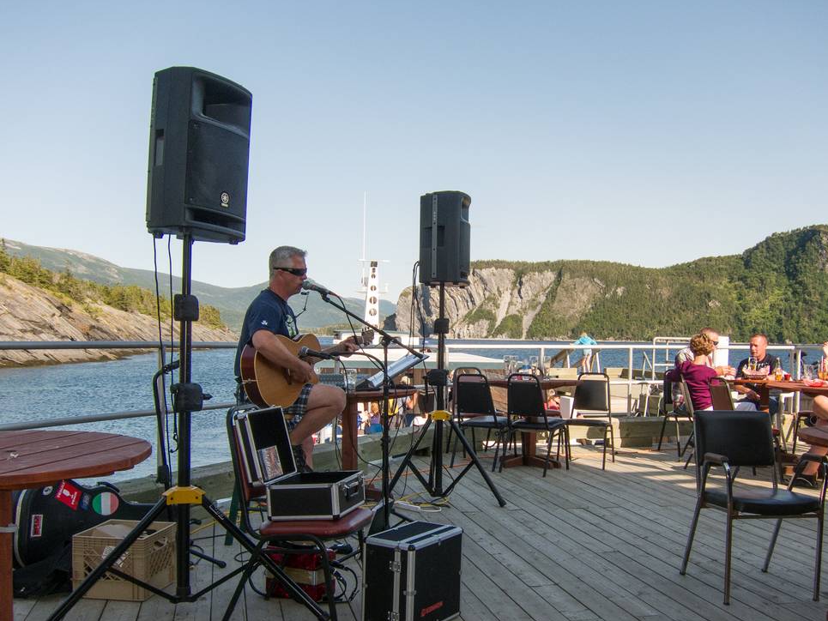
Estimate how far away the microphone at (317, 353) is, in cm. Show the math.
Edge pixels: (299, 351), (334, 358)
True span across the view ~ 18.3 cm
Apparent span = sqrt((334 - 299)**2 + (358 - 351)**2) = 36 px
Focal length ~ 730 px
Distance from the camera = focal length * true span / apparent span = 730 * 18.3 / 36 = 371.1 cm
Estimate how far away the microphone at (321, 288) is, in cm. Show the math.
Edge pixels: (302, 287), (341, 297)
True span across the view ~ 19.8 cm
Apparent span = sqrt((341 - 302)**2 + (297 - 287)**2) = 40 px
Distance from the camera = focal length * true span / apparent span = 730 * 19.8 / 40 = 361.4 cm
